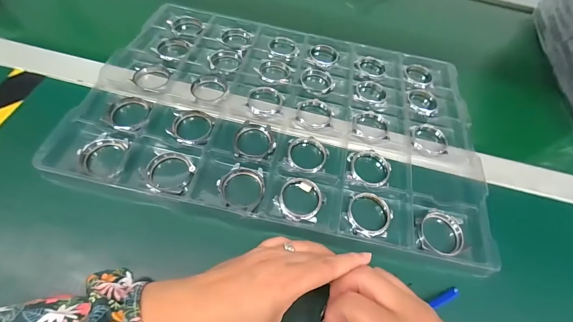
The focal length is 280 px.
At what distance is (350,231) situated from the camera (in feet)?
0.910

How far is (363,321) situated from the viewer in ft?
0.609

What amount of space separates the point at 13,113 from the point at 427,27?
85.5 cm

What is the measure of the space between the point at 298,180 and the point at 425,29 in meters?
0.683

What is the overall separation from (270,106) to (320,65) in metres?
0.125

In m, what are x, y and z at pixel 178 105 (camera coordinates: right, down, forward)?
(-0.131, -0.067, 0.342)

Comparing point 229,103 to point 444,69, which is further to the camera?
point 444,69

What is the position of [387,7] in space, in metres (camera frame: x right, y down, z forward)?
(0.275, -0.420, 0.762)

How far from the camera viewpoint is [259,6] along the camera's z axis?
0.673 metres

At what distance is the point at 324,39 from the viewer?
1.433ft

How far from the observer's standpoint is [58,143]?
0.945 ft

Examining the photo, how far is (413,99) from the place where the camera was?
40.0cm

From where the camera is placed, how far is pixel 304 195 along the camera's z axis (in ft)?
0.977

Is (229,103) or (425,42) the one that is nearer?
(229,103)

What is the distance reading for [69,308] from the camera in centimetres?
18.3

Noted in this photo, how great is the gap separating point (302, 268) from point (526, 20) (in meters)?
0.704

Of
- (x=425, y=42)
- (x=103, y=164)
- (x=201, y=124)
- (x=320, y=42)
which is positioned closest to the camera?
(x=103, y=164)

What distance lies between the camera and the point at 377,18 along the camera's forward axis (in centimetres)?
79.0

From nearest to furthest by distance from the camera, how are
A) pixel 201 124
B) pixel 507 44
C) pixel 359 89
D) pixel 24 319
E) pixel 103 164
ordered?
pixel 24 319, pixel 103 164, pixel 201 124, pixel 359 89, pixel 507 44

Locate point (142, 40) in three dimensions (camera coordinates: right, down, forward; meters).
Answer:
(-0.200, -0.168, 0.392)

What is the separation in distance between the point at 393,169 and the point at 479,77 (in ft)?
1.777

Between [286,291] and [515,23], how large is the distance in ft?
2.399

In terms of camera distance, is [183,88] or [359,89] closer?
[183,88]
